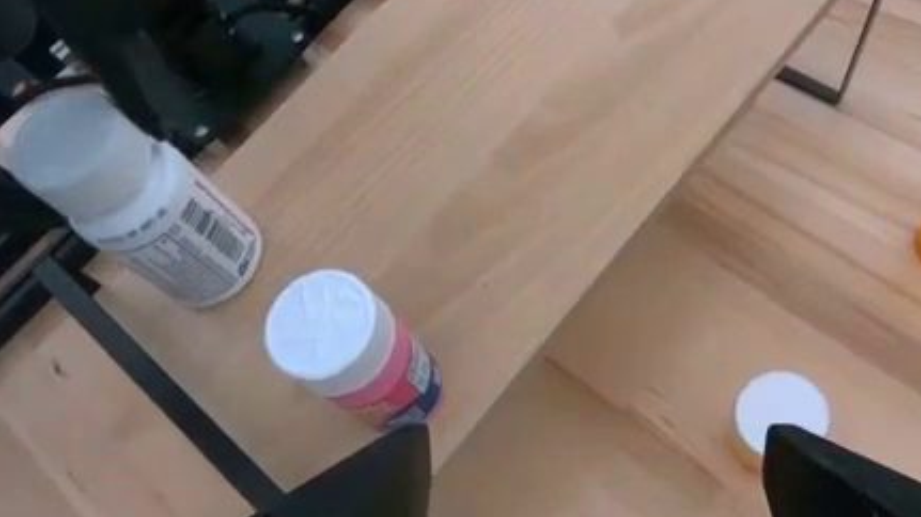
Suppose two copies of the white-capped bottle at pixel x=148, y=210 slid sideways at the same speed in opposite directions. Which way, right or left, is the one that exits the photo first going? left
After a vertical flip (top swapped with bottom), which half of the image would the white-capped bottle at pixel x=148, y=210 be in, right or left? left
